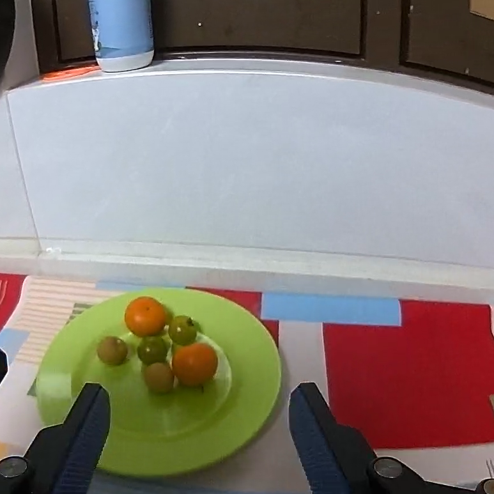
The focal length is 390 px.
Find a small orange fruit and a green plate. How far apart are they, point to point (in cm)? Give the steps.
Small orange fruit: pixel (195, 363), depth ≈ 31.9 cm
Green plate: pixel (188, 429), depth ≈ 30.0 cm
Gap across the image ≈ 5.2 cm
Depth gap = 31.9 - 30.0 = 1.9 cm
Straight-line distance = √(gap across the image² + depth gap²) = √(5.2² + 1.9²) = 5.5 cm
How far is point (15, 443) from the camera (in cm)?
29.3
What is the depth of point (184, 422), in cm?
30.6
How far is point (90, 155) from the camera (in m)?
0.378
